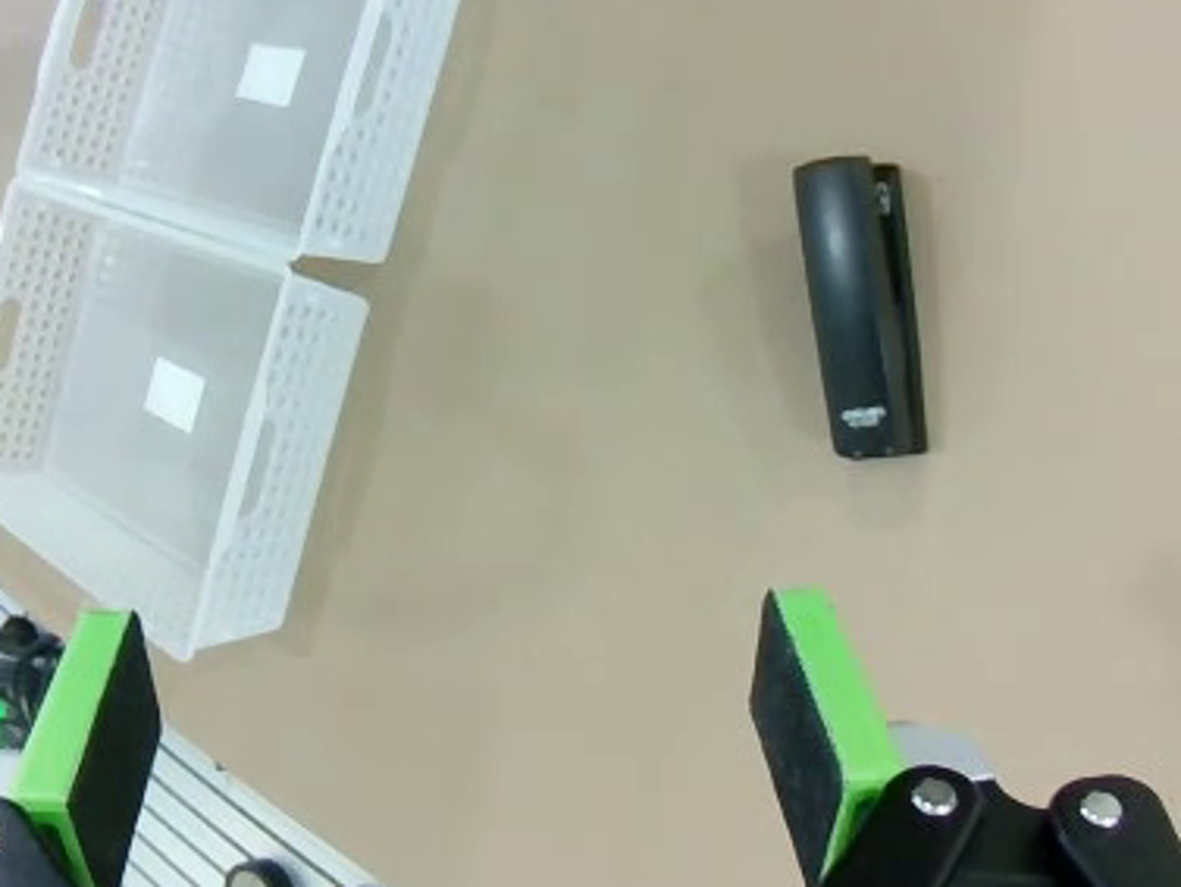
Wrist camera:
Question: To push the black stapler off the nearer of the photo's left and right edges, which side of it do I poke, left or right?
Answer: Left

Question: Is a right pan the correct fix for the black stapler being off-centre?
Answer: Yes

